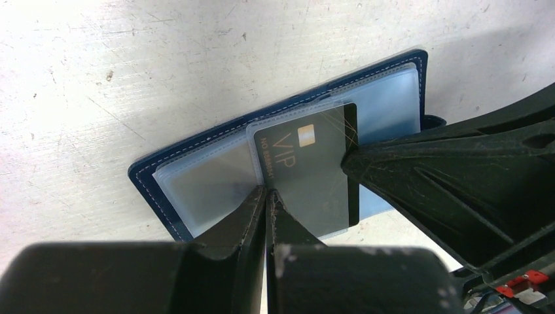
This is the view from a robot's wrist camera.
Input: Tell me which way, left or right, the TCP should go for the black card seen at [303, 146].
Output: The answer is right.
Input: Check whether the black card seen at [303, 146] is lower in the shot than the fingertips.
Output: No.
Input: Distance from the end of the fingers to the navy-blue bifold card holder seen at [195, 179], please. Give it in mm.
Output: Around 37 millimeters to the navy-blue bifold card holder seen at [195, 179].
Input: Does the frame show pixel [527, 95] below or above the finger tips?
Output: In the frame, pixel [527, 95] is above the finger tips.
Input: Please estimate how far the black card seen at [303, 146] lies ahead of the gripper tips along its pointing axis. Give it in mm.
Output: The black card seen at [303, 146]: 17 millimeters.
